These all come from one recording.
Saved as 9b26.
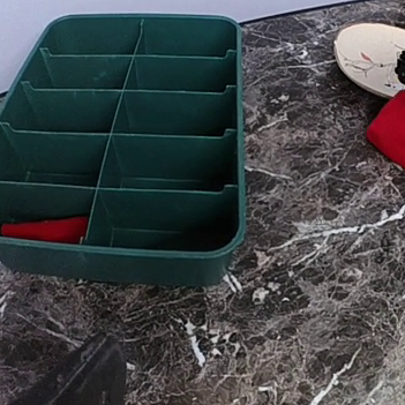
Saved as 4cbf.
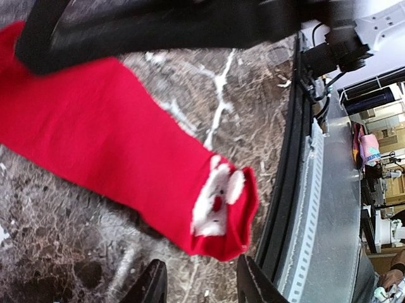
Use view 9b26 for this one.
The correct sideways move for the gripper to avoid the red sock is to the left.
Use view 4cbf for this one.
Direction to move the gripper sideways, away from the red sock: right.
